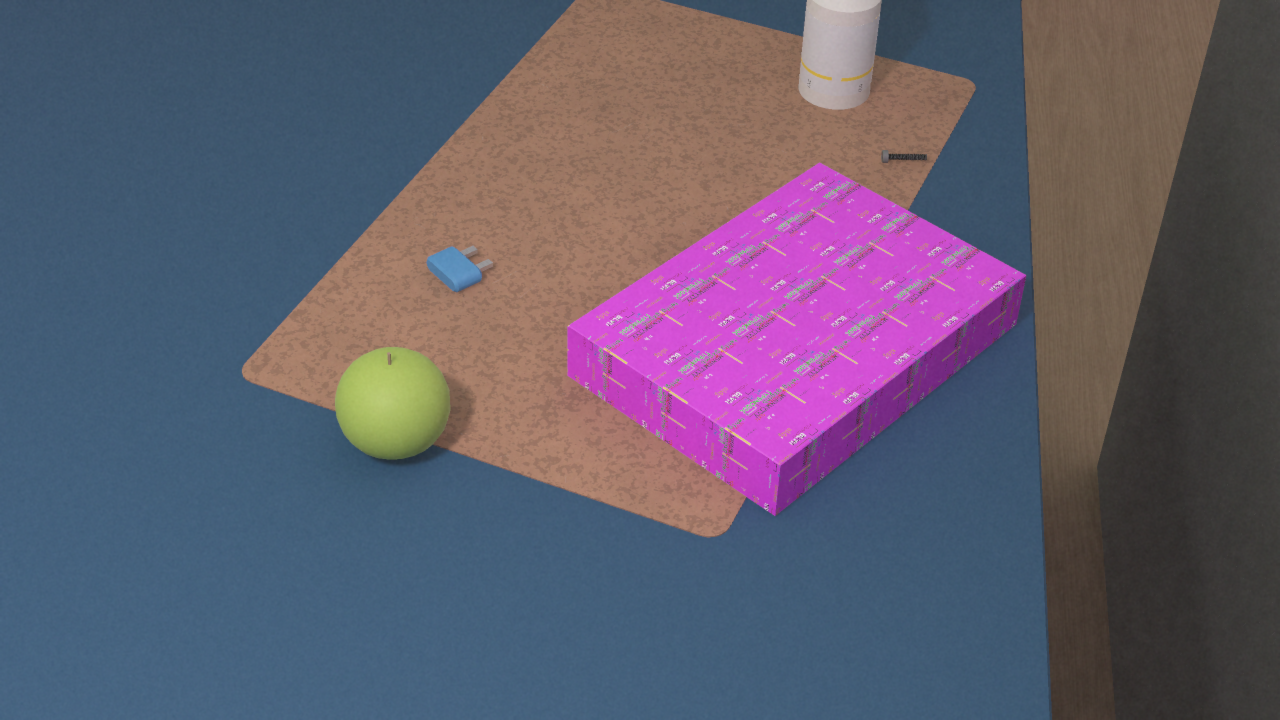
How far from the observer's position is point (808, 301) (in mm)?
1463

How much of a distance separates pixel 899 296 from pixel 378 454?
0.420 meters

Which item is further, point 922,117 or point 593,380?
point 922,117

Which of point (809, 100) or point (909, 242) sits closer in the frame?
point (909, 242)

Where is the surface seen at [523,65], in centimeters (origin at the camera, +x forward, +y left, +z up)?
(179.4, 11.0, 27.9)

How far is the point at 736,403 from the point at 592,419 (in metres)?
0.122

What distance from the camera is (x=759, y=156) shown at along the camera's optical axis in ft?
5.558

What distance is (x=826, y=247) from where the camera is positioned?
1.514 metres

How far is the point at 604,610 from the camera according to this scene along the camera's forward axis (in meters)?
1.296

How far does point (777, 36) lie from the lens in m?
1.843

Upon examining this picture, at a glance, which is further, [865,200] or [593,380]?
[865,200]

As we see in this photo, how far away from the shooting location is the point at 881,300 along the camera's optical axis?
1466 millimetres

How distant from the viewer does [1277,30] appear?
1733 mm

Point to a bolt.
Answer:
[901,156]

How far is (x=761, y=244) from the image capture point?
1.514 meters

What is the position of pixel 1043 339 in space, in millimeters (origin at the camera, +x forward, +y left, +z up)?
(2647, -564, 29)

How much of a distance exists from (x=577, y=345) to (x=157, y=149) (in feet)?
1.586

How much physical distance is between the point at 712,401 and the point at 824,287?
16.1 cm
